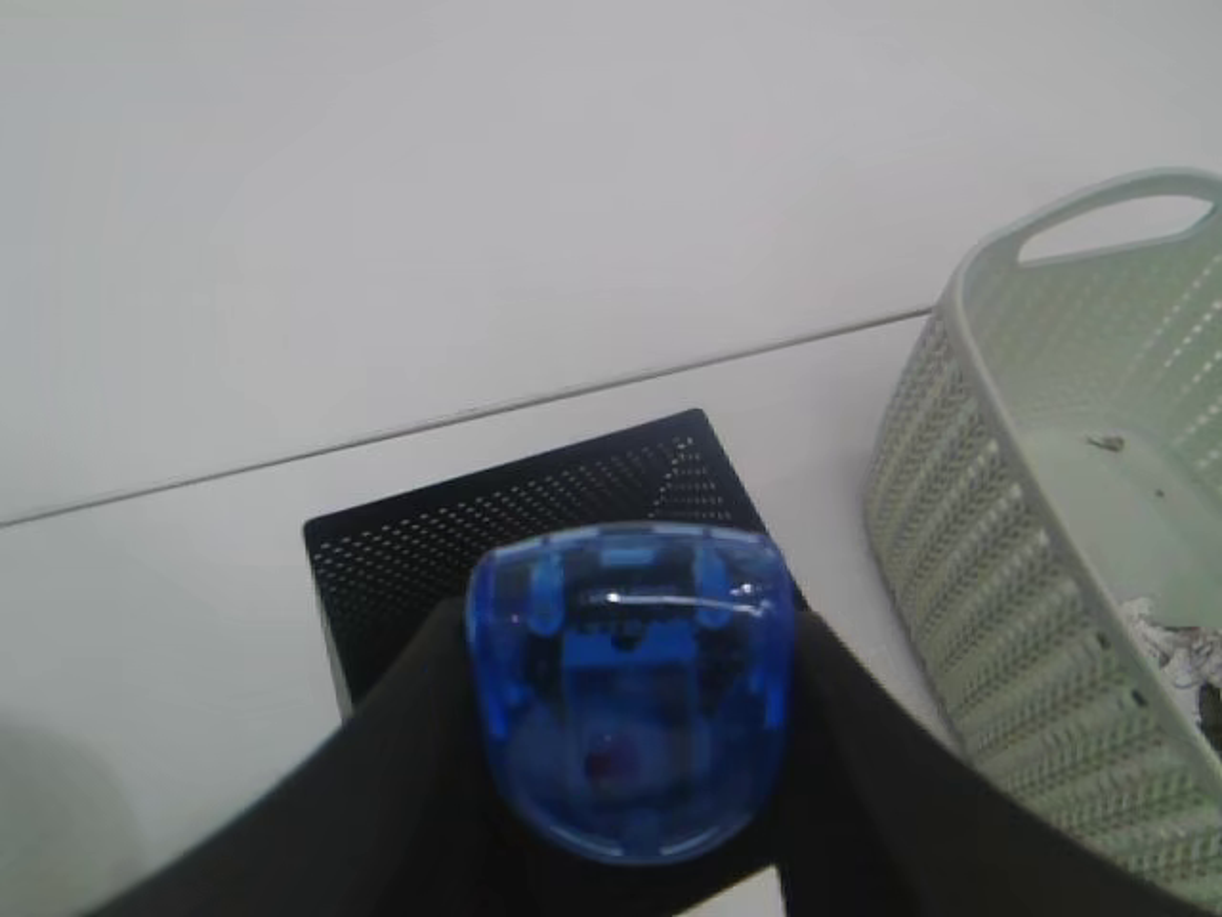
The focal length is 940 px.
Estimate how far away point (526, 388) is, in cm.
29.8
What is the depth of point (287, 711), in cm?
23.3
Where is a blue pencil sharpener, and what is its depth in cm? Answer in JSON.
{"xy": [631, 644], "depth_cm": 10.0}
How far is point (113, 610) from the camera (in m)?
0.239
